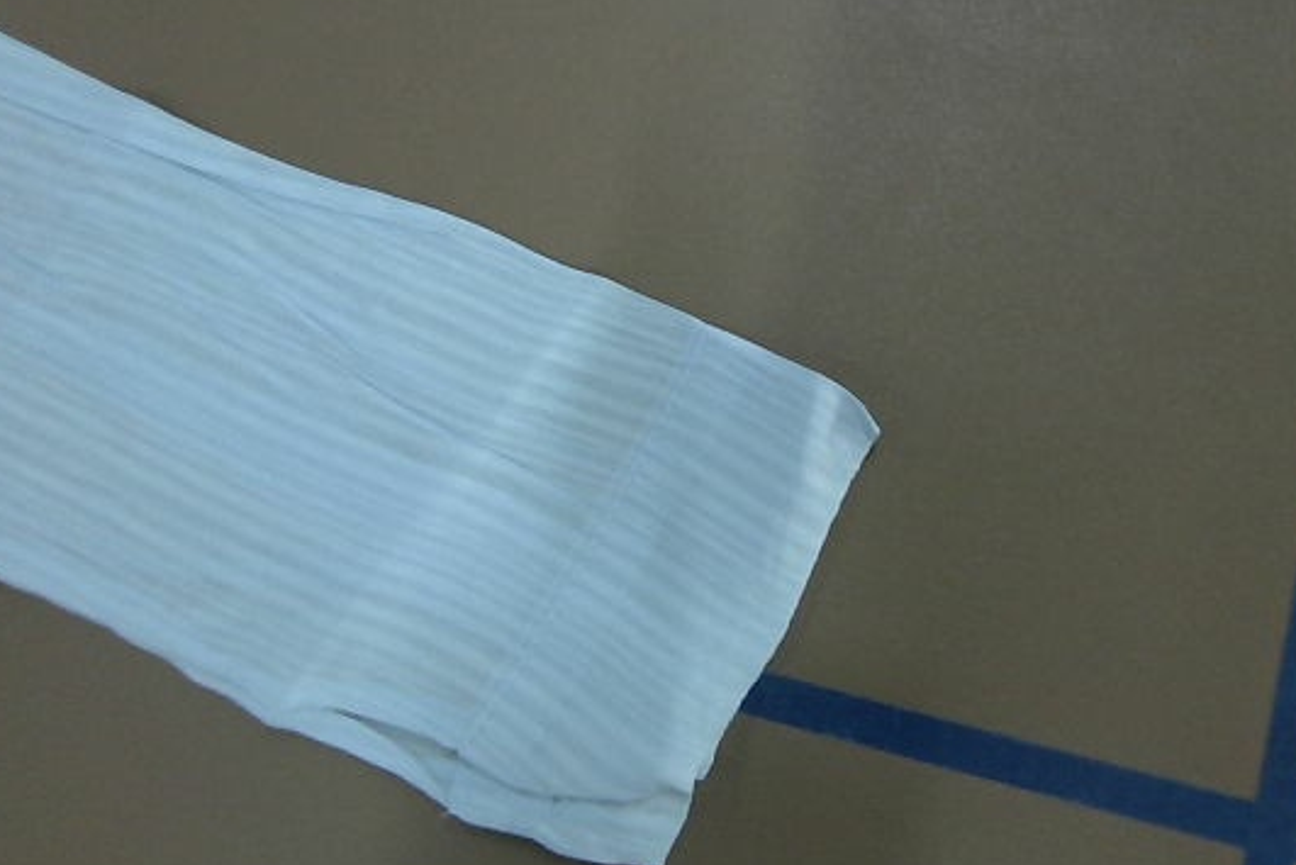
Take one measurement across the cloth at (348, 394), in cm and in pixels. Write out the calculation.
Actual size ≈ 12.1 cm
Edges: (219, 691), (430, 209)
Size in the image = √((430 - 219)² + (691 - 209)²) = 526 px
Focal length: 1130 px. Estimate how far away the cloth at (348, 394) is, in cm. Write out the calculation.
Depth = focal length · actual size / size in the image = 1130 · 12.1 / 526 = 26.0 cm
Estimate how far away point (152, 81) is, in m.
0.282
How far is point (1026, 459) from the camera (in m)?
0.254
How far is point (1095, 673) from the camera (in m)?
0.246
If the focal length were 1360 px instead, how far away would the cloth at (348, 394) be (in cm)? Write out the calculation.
Depth = focal length · actual size / size in the image = 1360 · 12.1 / 526 = 31.3 cm
